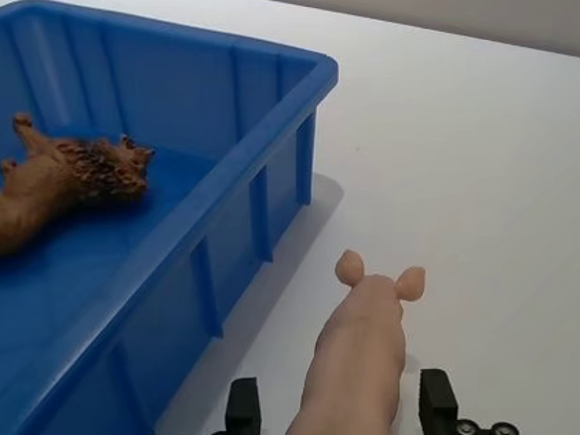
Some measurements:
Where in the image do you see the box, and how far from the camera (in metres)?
<299, 69>, 0.26 metres
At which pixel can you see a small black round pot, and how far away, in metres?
Can't see any small black round pot.
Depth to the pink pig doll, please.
About 0.17 metres.
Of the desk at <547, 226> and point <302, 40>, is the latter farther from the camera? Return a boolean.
True
